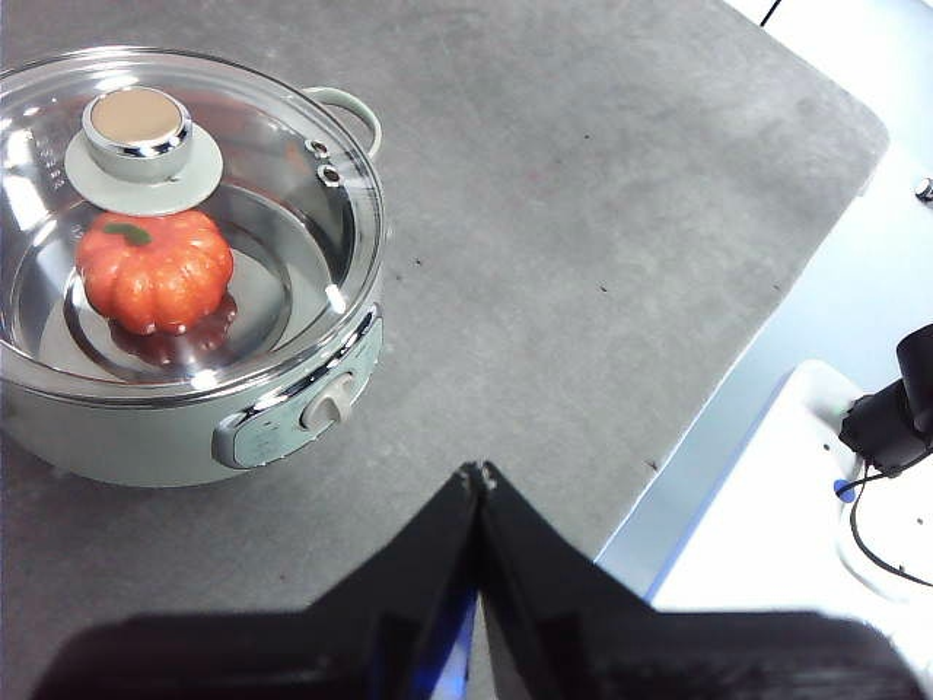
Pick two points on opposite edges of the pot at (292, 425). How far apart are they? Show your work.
True span ≈ 25.7 cm
Opposite edges: (193, 54), (193, 483)
Span in the image = 483 - 54 = 429 px
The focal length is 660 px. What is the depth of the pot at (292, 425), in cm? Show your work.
Depth = focal length * true span / span in the image = 660 * 25.7 / 429 = 39.5 cm
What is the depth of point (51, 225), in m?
0.398
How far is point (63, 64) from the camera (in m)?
0.385
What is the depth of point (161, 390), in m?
0.310
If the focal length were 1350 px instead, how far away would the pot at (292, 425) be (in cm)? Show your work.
Depth = focal length * true span / span in the image = 1350 * 25.7 / 429 = 80.9 cm
